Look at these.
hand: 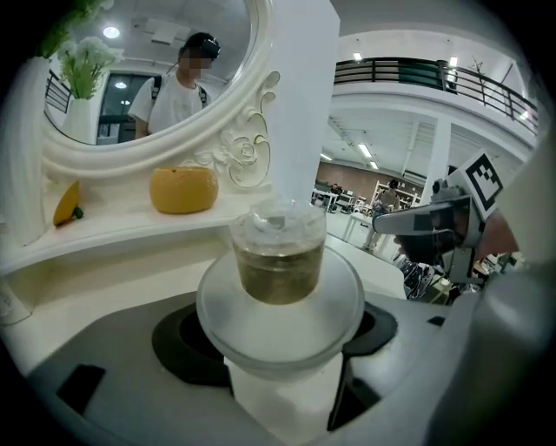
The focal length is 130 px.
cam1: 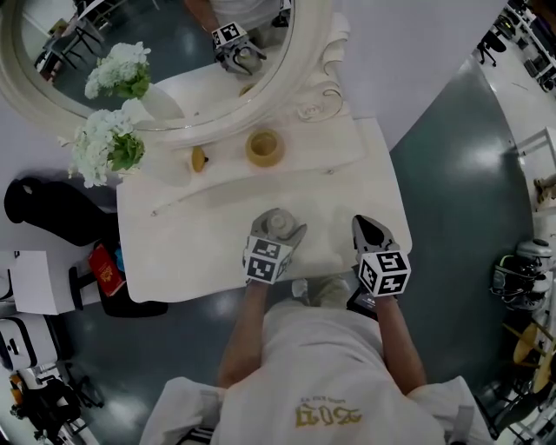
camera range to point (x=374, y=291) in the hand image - 8 inches.
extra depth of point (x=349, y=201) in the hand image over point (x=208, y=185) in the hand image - 194 inches.
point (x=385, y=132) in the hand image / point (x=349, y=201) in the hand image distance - 123 inches.
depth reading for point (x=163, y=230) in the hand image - 5 inches.
